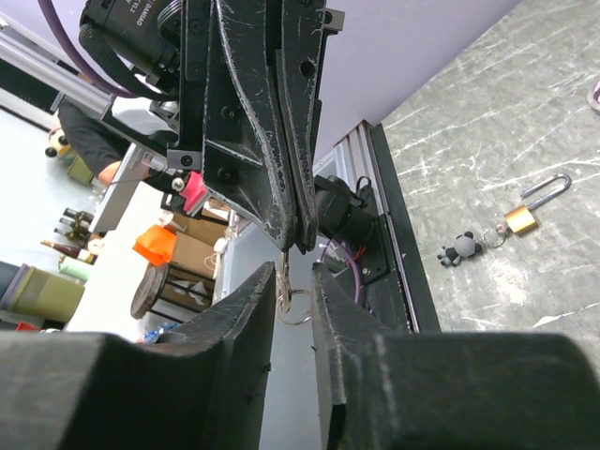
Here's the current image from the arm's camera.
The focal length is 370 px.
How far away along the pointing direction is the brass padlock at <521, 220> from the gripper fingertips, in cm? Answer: 19.9
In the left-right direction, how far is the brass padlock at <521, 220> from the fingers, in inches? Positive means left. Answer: -10.1
